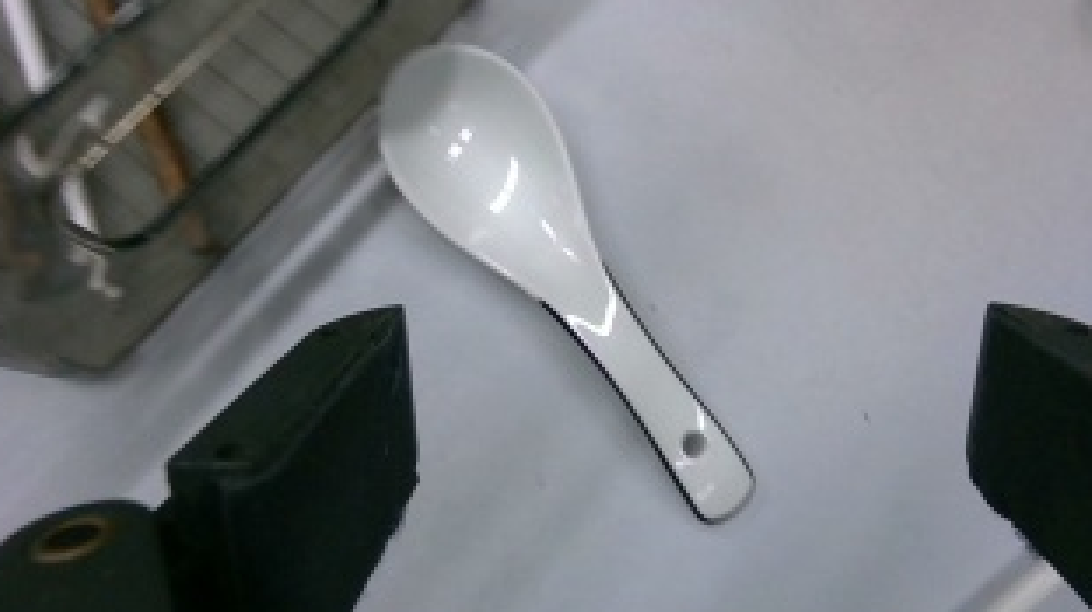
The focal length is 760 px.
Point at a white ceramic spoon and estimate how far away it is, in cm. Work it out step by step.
Location: (561, 267)
Opposite edges: (409, 61), (741, 503)
Size in the image = √((741 − 409)² + (503 − 61)²) = 553 px
Physical size ≈ 13.6 cm
Depth = focal length × physical size / size in the image = 760 × 13.6 / 553 = 18.7 cm
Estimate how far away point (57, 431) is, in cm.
18.2
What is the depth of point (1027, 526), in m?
0.09
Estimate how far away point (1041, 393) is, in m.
0.09
